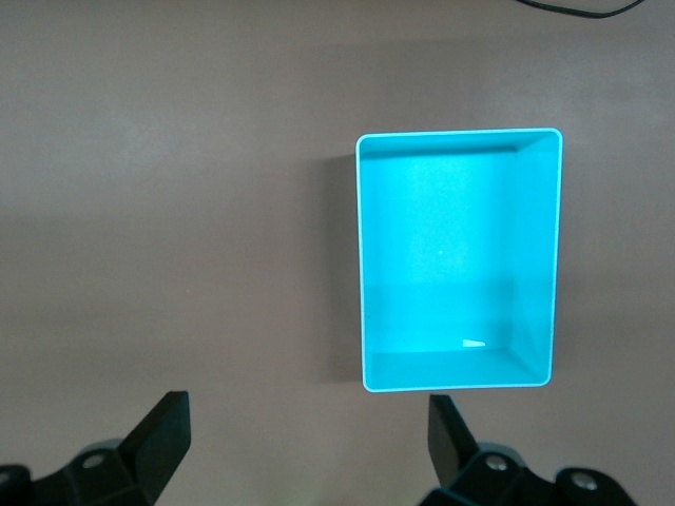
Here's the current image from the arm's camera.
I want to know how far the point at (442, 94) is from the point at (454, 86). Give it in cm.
About 1.8 centimeters, straight-line.

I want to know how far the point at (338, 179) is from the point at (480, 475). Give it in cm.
About 50.0 centimeters, straight-line.

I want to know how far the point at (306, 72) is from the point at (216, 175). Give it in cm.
About 18.8 centimeters, straight-line.

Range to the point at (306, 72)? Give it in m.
About 0.553 meters from the camera.

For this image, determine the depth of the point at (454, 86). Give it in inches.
I'd estimate 21.8 inches.

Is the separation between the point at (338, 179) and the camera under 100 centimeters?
Yes.

